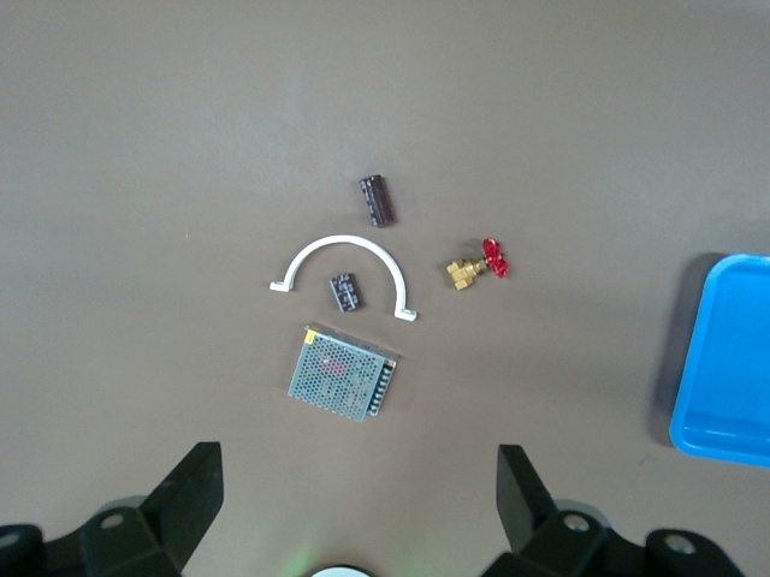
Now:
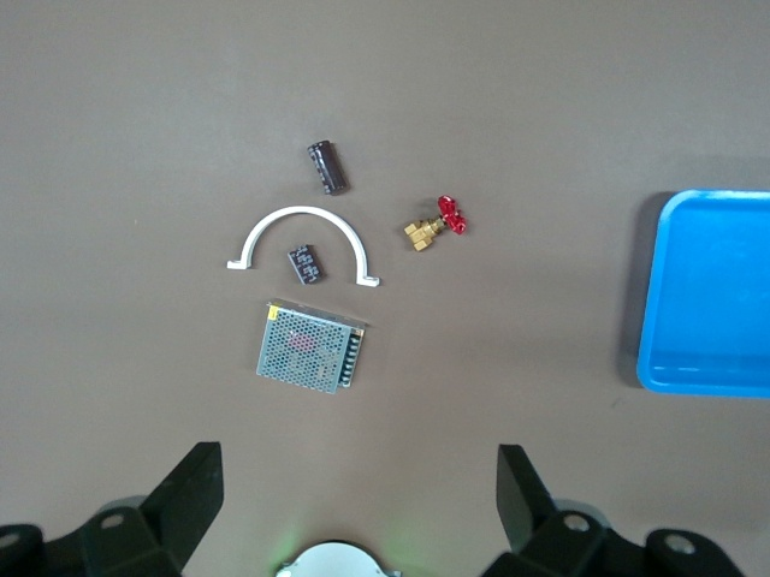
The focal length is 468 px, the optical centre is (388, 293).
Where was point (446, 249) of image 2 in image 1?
[486, 290]
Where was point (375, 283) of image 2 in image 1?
[413, 316]
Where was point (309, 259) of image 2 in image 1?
[350, 287]
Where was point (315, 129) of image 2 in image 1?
[368, 163]
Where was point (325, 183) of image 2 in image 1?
[373, 216]
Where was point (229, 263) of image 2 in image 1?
[272, 284]
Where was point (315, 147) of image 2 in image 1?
[367, 180]
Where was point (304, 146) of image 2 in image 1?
[356, 178]
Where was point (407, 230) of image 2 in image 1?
[449, 268]
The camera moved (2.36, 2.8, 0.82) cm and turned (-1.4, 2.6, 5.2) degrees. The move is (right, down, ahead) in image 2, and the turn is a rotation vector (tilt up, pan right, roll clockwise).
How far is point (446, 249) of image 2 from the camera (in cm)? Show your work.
Same point in image 1: (486, 290)
Lens distortion: small
Without the rotation = (486, 290) rotated by (1.4, -2.6, -5.2) degrees = (463, 271)
Shift in y = 271 - 249 = 22 px
Pixels from centre = 271 - 293 = -22 px
Depth = (focal length * move down - pixels from centre * move ahead) / shift = (468 * 2.8 - (-22) * 0.82) / 22 = (1310.4 - (-18.04)) / 22 = 1328.44 / 22 = 60.4 cm
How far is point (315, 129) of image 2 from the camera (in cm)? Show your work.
Same point in image 1: (368, 163)
Lens distortion: small
Without the rotation = (368, 163) rotated by (1.4, -2.6, -5.2) degrees = (334, 153)
Shift in y = 153 - 129 = 24 px
Pixels from centre = 153 - 293 = -140 px
Depth = (focal length * move down - pixels from centre * move ahead) / shift = (468 * 2.8 - (-140) * 0.82) / 24 = (1310.4 - (-114.8)) / 24 = 1425.2 / 24 = 59.4 cm
